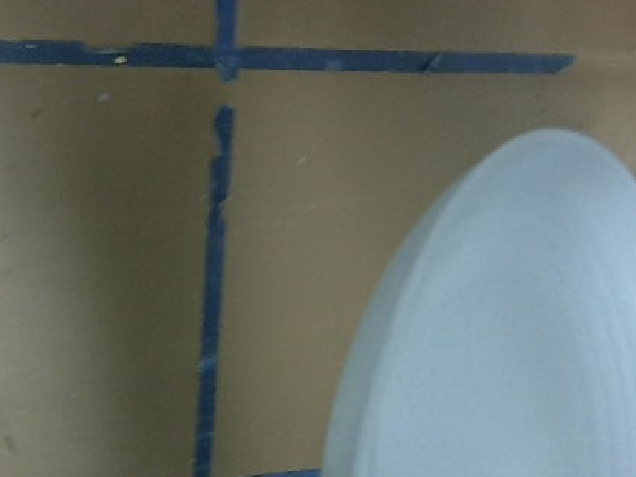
How far off is the surface at 109,72 from whoever took this picture?
Answer: 29.3 cm.
From the camera, how far is the surface at 181,160?
Answer: 31.7 cm.
What's the depth of the surface at 87,332 in this frame?
Answer: 32.8 cm.
How long would a straight line from the surface at 401,47 to the surface at 273,85 be?
Answer: 6.3 cm.
From the camera, how far is the surface at 28,138?
Answer: 29.0 cm.
Please tell me the depth of the surface at 11,217 as seen from the camera.
Answer: 29.8 cm.
